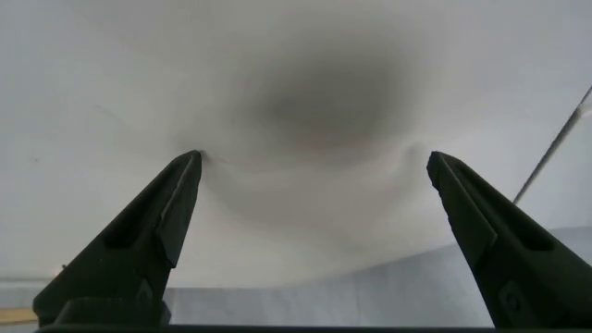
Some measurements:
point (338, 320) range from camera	67 centimeters
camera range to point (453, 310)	58 centimeters
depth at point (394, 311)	62 centimeters
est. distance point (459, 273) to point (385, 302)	16 centimeters
